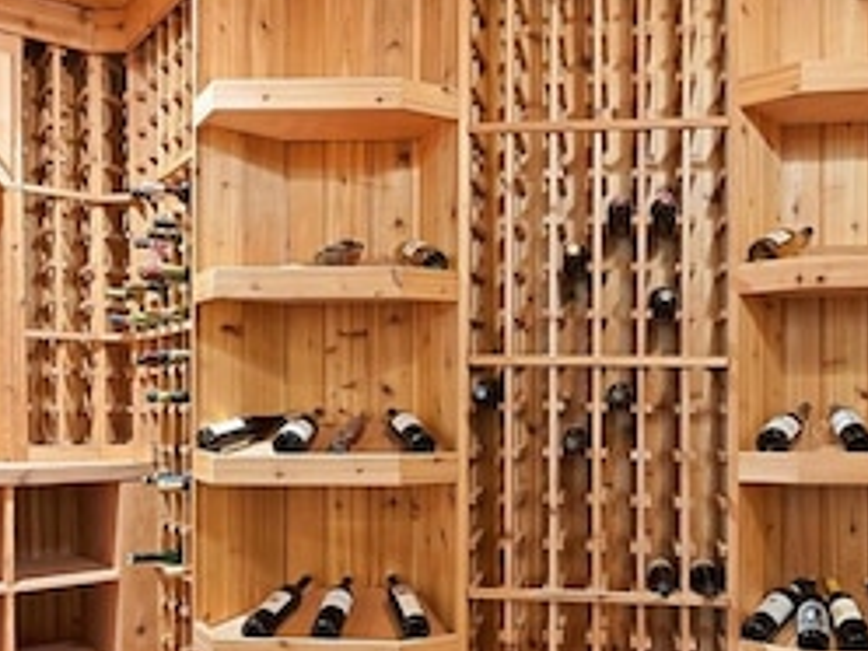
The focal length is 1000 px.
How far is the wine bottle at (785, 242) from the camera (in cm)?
254.9
